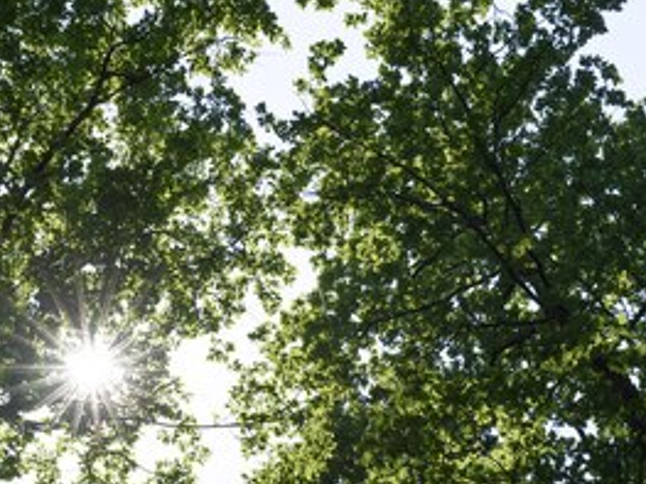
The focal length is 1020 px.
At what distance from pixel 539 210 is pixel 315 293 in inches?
141

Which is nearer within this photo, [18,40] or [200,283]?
[18,40]

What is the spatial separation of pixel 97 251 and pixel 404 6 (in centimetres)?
561

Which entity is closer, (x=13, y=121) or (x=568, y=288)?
(x=568, y=288)

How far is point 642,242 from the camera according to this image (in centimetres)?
1132

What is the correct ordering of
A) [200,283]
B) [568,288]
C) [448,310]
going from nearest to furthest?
[568,288] → [448,310] → [200,283]

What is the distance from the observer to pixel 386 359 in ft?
44.8

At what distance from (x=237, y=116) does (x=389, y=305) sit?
3.37m

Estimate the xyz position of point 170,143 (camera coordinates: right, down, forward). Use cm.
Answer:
(-207, -135, 1427)

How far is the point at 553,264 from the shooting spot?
11606 mm

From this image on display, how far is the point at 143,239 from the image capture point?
49.5ft

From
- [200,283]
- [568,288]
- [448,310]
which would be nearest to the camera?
[568,288]

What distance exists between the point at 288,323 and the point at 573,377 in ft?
15.6

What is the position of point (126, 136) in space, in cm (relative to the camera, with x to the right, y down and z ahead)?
(-286, -155, 1525)

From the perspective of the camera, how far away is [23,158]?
47.5ft

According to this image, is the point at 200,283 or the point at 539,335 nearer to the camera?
the point at 539,335

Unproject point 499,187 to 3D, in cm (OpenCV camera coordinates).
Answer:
(221, -67, 1254)

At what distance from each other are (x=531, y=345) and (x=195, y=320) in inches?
241

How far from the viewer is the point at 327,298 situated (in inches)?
553

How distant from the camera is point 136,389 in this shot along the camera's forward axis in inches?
638

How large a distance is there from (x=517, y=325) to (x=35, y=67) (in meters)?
6.87

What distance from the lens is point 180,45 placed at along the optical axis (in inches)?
571

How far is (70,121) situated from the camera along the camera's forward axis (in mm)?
14709
